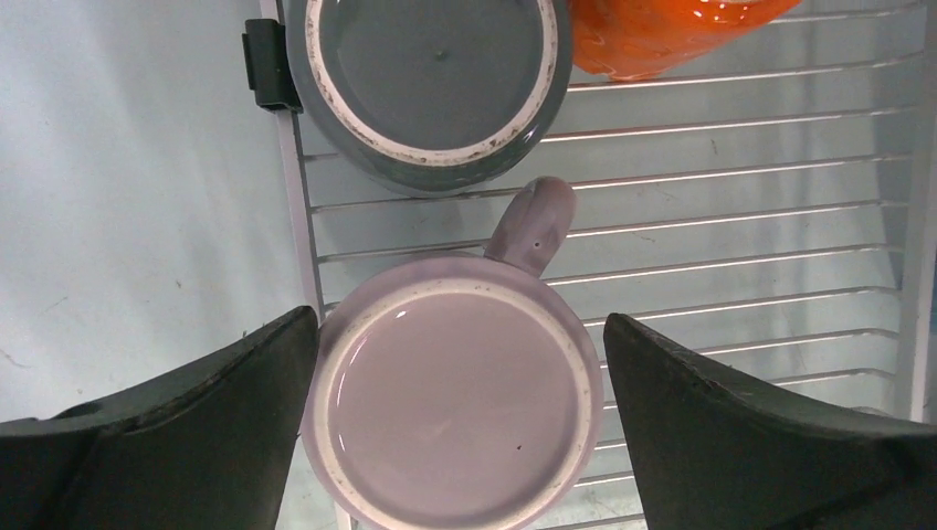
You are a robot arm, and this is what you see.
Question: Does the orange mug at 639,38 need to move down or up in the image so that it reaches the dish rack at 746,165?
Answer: Down.

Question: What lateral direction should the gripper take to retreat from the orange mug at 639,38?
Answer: Left.

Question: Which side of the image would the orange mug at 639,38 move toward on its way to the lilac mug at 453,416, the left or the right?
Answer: Left.

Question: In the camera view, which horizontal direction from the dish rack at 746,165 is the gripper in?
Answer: Left.

